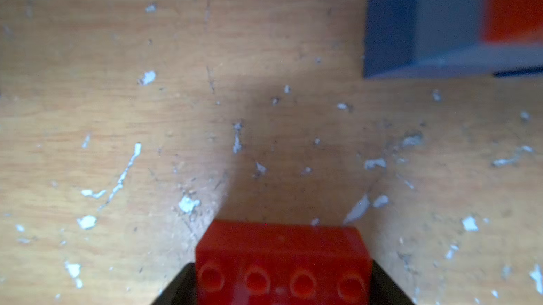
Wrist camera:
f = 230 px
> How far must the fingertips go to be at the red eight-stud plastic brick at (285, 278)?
0.8 inches
